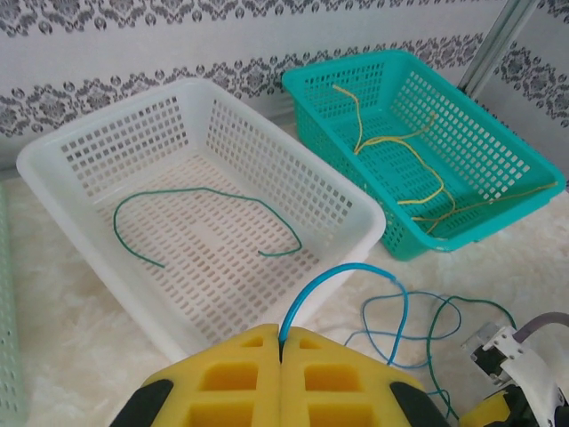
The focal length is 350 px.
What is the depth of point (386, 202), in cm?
39.5
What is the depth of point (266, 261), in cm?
44.5
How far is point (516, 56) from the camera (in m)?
0.694
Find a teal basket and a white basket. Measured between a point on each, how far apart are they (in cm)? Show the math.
Teal basket: at (483, 162), depth: about 53.3 cm
White basket: at (182, 133), depth: about 52.0 cm
Difference across the image: about 45.9 cm
Depth difference = 53.3 - 52.0 = 1.3 cm
Total distance = sqrt(difference across the image^2 + depth difference^2) = sqrt(45.9^2 + 1.3^2) = 45.9 cm
